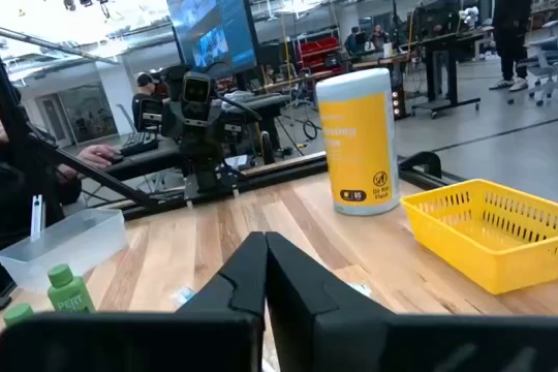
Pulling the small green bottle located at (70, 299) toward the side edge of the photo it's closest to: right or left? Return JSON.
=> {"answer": "left"}
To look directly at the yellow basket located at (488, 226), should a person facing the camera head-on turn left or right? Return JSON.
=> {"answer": "left"}
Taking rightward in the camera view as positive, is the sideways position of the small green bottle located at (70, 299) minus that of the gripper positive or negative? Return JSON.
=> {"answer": "negative"}
